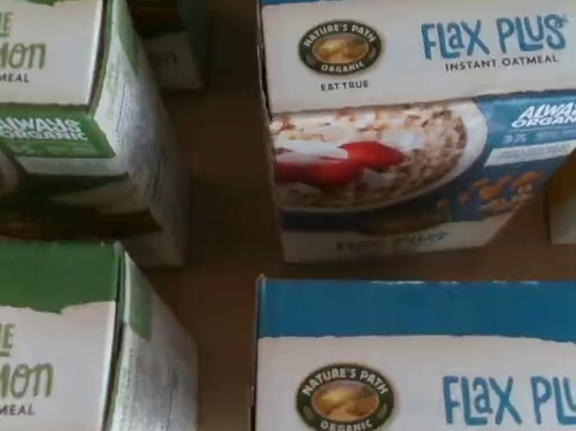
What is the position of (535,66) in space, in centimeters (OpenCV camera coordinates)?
(8.6, -5.2, 23.9)

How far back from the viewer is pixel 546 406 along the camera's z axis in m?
0.201

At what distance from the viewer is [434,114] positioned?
24.0 cm

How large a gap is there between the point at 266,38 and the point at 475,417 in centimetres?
14.4

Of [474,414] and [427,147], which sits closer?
[474,414]

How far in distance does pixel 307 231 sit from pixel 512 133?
0.126 metres

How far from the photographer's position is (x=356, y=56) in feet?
0.794

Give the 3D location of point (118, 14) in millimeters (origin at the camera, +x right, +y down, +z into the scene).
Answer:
(-63, -75, 268)

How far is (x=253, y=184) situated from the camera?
0.440 m

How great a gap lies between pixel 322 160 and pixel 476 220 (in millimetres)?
128

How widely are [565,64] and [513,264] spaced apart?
0.689 ft

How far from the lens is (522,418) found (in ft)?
0.656

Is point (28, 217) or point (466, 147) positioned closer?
point (466, 147)

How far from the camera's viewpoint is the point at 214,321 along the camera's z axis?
413 millimetres

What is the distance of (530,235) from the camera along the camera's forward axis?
43.4cm

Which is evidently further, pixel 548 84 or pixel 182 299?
pixel 182 299

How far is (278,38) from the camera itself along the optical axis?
0.245 m

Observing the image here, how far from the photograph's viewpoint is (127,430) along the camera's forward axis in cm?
22.4

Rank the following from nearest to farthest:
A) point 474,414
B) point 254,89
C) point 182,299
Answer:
point 474,414, point 182,299, point 254,89

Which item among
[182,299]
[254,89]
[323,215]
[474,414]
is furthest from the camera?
[254,89]

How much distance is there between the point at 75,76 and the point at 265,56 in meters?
0.064

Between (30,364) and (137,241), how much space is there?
0.157 meters

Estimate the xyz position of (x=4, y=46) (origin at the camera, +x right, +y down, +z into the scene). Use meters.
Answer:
(-0.096, -0.057, 0.245)
